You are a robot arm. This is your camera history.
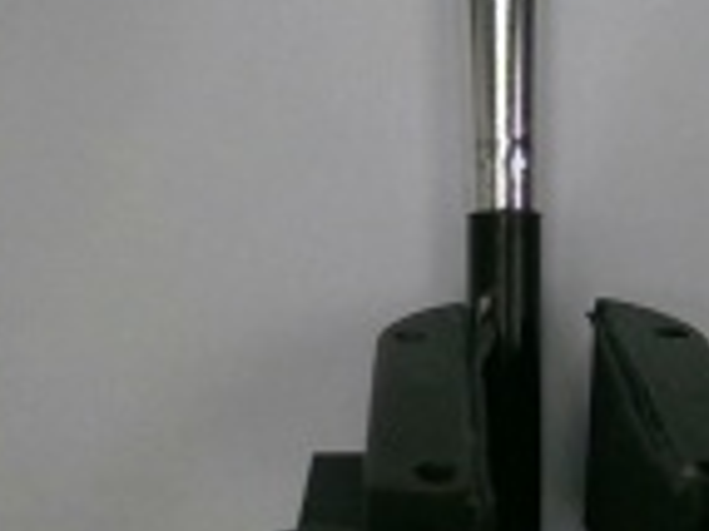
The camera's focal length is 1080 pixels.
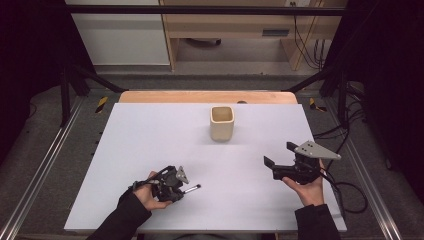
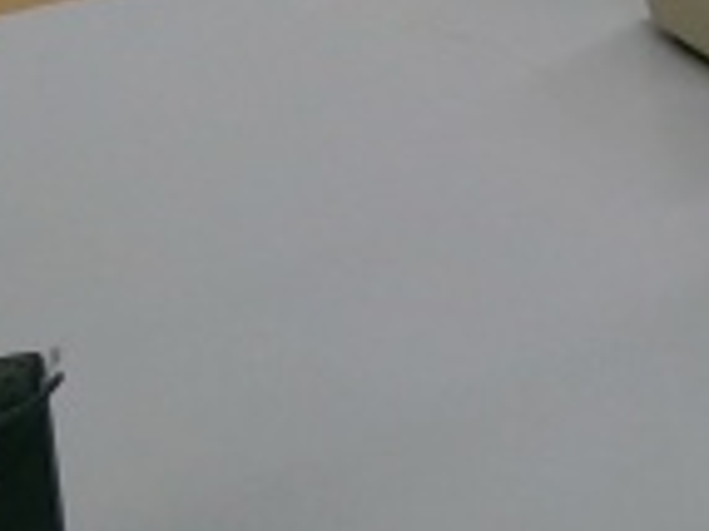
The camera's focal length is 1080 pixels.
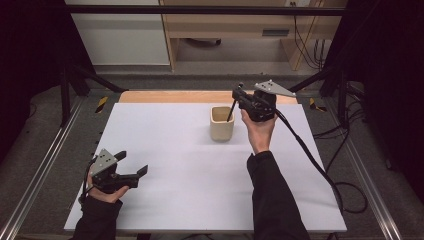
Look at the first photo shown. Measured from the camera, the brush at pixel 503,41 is 11 cm away.
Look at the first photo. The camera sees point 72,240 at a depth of 11 cm.
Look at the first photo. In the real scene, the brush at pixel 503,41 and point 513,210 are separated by 2 cm, point to point.
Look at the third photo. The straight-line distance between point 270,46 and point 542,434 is 20 cm.
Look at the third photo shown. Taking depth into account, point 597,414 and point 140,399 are 11 cm apart.
